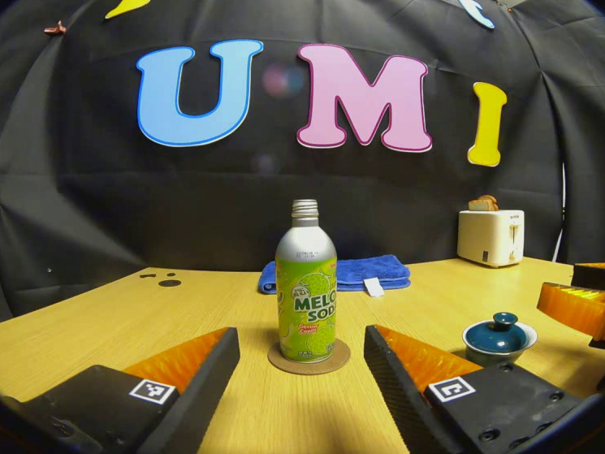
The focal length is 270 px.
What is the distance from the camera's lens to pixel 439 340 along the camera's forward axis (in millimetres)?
281

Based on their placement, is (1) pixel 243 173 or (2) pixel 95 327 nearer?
(2) pixel 95 327

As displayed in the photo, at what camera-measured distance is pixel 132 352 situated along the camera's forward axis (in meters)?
0.244

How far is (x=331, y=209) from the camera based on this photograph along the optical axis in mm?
633

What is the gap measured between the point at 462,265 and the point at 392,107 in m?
0.530

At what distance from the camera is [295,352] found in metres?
0.258

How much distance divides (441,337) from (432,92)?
68.7cm

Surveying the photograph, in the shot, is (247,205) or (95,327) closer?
(95,327)

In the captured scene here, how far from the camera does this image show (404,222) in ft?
2.187

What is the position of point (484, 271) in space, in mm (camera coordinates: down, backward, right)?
(143, -555, 478)

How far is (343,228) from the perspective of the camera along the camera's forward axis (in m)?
0.649

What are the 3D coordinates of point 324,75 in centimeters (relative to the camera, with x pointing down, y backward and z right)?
(-41.8, -53.4, 5.5)

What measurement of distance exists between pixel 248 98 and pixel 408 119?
0.410 metres

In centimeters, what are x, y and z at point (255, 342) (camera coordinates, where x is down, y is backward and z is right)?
(17.7, -31.4, -6.2)

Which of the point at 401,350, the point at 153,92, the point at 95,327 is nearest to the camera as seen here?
the point at 401,350

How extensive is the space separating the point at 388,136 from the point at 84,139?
0.852 meters

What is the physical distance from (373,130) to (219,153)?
15.06 inches

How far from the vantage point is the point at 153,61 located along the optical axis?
0.476 metres

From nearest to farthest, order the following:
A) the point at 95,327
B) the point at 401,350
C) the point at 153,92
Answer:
the point at 401,350
the point at 95,327
the point at 153,92

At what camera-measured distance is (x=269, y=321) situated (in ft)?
1.273

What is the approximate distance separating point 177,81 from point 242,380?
0.703 meters

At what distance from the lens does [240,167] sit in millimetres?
585

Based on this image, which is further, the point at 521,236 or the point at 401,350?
the point at 521,236
